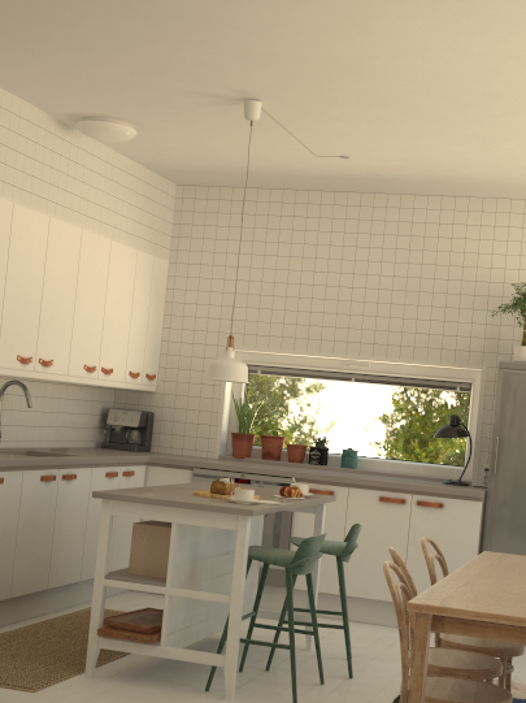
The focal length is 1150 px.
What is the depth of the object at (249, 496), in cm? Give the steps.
Opposite edges: (193, 495), (257, 495)
Physical span ≈ 31.9 cm
Span in the image = 257 - 193 = 64 px
Depth = focal length * physical span / span in the image = 1150 * 31.9 / 64 = 573.2 cm
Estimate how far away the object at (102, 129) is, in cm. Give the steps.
Opposite edges: (75, 123), (135, 136)
Physical span ≈ 35.8 cm
Span in the image = sqrt((135 - 75)^2 + (136 - 123)^2) = 61 px
Depth = focal length * physical span / span in the image = 1150 * 35.8 / 61 = 674.9 cm
